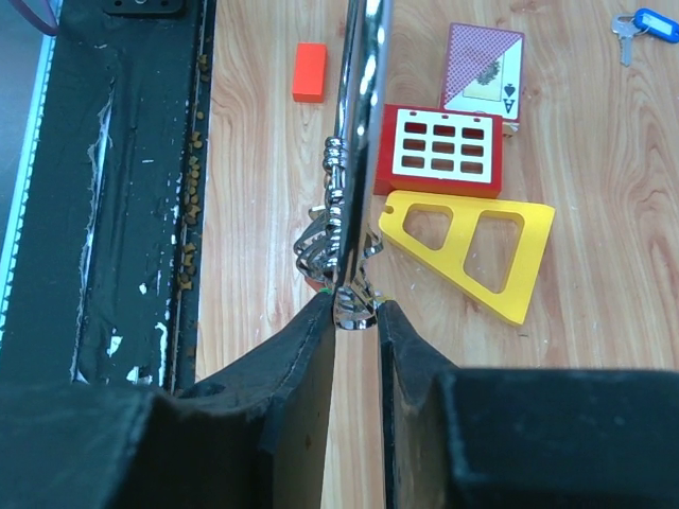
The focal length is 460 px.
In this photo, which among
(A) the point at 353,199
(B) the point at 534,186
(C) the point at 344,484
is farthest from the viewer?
(B) the point at 534,186

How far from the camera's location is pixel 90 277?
1.166ft

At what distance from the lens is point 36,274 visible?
0.356 metres

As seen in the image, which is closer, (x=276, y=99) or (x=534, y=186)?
(x=534, y=186)

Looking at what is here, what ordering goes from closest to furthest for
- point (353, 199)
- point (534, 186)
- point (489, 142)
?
1. point (353, 199)
2. point (489, 142)
3. point (534, 186)

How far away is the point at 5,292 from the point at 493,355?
36.5 centimetres

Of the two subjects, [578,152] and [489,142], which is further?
[578,152]

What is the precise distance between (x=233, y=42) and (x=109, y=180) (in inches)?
6.26

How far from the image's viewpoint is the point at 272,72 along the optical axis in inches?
15.61

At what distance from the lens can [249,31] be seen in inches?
16.08

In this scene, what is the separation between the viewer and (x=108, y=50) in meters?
0.405

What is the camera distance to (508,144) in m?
0.369

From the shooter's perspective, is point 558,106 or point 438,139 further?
point 558,106

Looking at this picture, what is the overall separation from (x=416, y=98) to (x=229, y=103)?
0.519 feet

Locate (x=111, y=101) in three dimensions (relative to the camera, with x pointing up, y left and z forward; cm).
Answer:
(12.8, 18.9, 39.2)

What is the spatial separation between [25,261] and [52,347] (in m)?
0.071

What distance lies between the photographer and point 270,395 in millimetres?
73

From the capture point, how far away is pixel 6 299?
0.353 meters

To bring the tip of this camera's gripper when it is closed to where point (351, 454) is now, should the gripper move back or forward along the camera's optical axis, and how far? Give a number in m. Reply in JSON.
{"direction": "forward", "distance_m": 0.165}

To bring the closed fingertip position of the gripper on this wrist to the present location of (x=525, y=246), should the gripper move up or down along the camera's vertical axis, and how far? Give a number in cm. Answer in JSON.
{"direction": "up", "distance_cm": 2.3}

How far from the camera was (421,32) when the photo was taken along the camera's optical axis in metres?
0.401

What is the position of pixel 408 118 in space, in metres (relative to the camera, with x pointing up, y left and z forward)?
(0.104, -0.054, 0.342)

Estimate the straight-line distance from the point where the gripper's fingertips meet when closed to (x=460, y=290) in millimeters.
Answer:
202

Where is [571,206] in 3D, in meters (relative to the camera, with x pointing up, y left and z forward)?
(0.039, -0.188, 0.353)

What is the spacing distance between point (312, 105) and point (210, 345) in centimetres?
21.0

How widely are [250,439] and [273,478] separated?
1.4 centimetres

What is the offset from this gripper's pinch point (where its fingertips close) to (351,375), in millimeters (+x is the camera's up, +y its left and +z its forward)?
(-70, -4, 179)
